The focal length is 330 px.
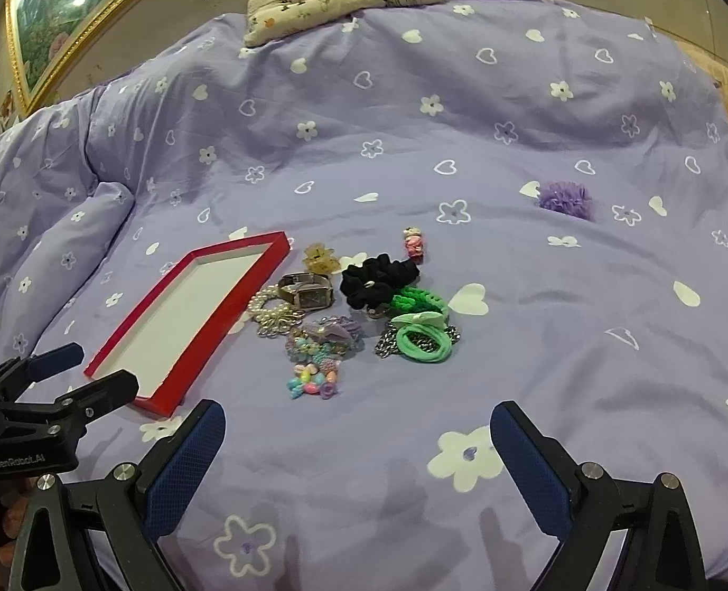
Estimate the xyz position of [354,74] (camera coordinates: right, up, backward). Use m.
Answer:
(-0.015, 0.432, -0.527)

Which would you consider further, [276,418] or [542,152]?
[542,152]

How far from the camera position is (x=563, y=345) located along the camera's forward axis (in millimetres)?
205

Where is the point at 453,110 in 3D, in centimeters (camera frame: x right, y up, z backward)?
(15.9, 33.0, -49.7)

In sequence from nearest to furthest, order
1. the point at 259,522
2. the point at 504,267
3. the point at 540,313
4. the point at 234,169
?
the point at 259,522
the point at 540,313
the point at 504,267
the point at 234,169

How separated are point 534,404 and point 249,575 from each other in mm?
198

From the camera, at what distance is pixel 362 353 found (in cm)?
26.5

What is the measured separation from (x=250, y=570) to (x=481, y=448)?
15.1 centimetres

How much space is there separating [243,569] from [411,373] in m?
0.177

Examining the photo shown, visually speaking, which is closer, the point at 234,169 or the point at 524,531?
the point at 524,531

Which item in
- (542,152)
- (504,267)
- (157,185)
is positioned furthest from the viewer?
(157,185)

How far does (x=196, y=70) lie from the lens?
52.5 centimetres

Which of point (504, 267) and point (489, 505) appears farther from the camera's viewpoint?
point (504, 267)

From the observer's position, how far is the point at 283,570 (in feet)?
0.416

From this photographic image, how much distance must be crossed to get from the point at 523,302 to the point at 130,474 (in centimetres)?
28.3

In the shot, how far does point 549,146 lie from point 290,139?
1.568 ft

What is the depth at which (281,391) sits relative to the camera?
9.53 inches

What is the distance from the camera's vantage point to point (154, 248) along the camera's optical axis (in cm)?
59.1

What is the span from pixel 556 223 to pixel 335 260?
261 millimetres

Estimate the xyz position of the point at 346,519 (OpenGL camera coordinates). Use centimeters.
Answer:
(-0.9, -12.1, -14.6)

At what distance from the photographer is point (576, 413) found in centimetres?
16.1

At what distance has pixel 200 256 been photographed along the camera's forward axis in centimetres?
50.4

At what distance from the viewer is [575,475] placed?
0.061 metres
